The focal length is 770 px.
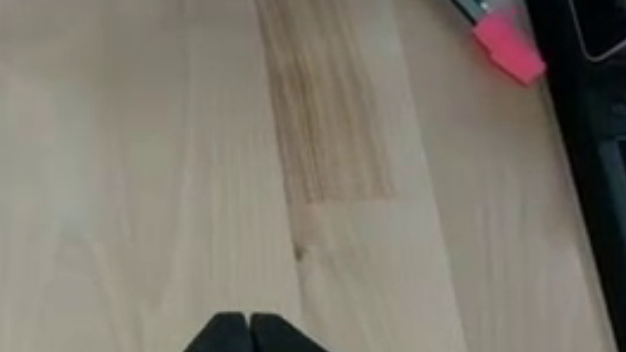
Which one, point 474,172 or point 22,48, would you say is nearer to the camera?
point 22,48

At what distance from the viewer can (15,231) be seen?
21.0 centimetres

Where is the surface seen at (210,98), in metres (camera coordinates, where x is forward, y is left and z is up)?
(0.241, 0.033, 0.024)

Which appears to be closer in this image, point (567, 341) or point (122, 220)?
point (122, 220)

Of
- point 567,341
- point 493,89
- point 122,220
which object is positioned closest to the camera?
point 122,220

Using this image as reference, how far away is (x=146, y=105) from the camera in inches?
9.24

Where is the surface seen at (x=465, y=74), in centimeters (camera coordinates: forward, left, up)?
(26.9, -4.8, 3.3)

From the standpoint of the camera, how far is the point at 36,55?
231mm

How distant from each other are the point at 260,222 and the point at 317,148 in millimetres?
31

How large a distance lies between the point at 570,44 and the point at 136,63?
0.470ft

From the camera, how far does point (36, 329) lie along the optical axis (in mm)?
202

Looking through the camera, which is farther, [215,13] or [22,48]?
[215,13]

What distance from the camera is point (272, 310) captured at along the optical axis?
8.77 inches

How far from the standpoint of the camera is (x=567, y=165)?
0.267 meters

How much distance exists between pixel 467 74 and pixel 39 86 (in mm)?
139

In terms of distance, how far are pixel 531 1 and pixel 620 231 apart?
0.087 m

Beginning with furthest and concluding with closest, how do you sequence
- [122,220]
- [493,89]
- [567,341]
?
1. [493,89]
2. [567,341]
3. [122,220]

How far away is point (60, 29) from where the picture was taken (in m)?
0.236

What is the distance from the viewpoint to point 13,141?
0.720 ft

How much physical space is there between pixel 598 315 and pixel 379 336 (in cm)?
7.0

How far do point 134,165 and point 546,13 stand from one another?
0.500 ft

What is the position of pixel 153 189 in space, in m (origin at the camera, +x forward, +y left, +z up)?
(0.226, 0.048, -0.004)

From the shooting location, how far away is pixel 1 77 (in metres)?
0.225
